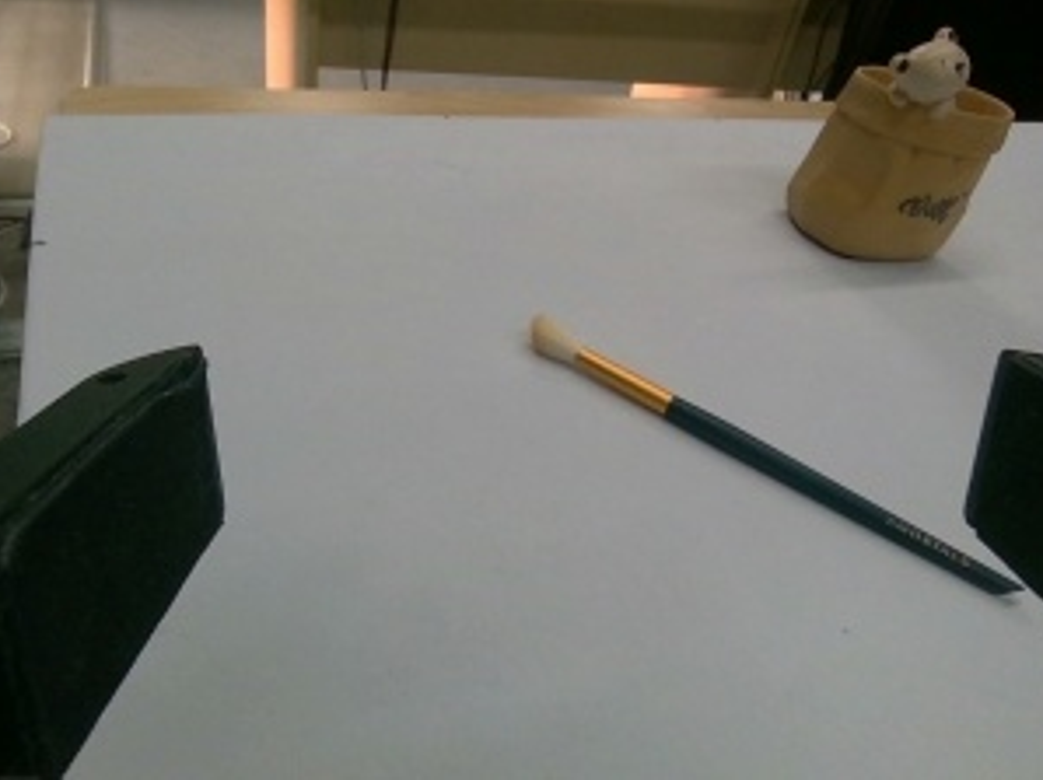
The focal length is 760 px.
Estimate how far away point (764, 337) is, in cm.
30.3
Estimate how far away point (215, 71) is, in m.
2.37
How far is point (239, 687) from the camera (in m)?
0.16
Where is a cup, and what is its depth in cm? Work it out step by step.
Location: (897, 159)
Edge pixels: (827, 127), (965, 202)
Size in the image = sqrt((965 - 827)^2 + (202 - 127)^2) = 157 px
Actual size: about 7.5 cm
Depth = focal length * actual size / size in the image = 760 * 7.5 / 157 = 36.3 cm
